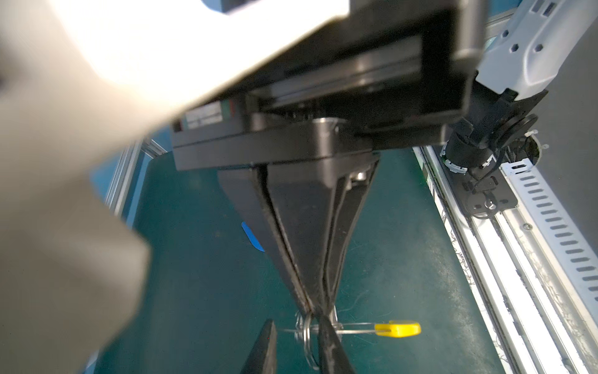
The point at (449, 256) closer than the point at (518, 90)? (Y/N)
N.
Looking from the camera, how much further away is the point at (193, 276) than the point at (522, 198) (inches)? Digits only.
3.7
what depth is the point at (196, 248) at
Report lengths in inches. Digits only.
18.0
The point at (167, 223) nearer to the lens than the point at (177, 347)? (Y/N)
N.
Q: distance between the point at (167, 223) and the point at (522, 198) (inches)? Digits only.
27.7
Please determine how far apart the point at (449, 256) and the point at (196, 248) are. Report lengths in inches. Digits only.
19.0
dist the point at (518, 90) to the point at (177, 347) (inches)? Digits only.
24.3
